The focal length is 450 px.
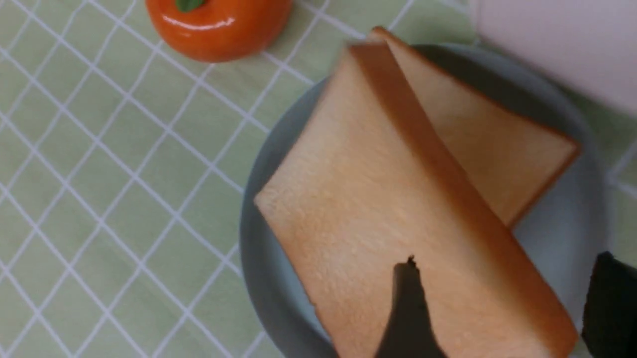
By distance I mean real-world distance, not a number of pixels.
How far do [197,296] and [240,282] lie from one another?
31 mm

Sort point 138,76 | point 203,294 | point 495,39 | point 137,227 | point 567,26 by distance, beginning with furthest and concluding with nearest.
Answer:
point 138,76 → point 137,227 → point 203,294 → point 495,39 → point 567,26

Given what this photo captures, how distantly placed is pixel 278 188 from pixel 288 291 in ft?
0.223

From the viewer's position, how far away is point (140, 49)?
1.130ft

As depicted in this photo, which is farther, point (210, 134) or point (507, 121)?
point (210, 134)

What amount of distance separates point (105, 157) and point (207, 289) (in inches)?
5.25

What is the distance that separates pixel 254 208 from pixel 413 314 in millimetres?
191

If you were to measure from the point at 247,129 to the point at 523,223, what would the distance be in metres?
0.176

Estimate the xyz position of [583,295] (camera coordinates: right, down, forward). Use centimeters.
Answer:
(11.9, 5.0, 21.0)

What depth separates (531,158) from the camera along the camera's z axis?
0.670 ft

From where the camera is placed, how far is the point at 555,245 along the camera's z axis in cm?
22.1

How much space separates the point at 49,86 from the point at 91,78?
0.045 m

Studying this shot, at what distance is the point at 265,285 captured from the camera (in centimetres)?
26.0

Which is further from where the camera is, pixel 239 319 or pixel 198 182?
pixel 198 182

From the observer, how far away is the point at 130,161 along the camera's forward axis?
0.327m

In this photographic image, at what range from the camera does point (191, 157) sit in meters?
0.309

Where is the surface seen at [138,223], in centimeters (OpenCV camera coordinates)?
(-13.1, 2.5, 31.3)

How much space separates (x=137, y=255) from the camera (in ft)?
1.010

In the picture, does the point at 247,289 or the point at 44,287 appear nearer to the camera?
the point at 247,289

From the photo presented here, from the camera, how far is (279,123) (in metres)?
0.266

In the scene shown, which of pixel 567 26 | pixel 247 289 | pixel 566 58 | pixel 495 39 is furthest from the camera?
pixel 247 289

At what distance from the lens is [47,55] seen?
0.380 metres

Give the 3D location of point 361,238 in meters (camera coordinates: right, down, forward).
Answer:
(0.015, 0.023, 0.201)
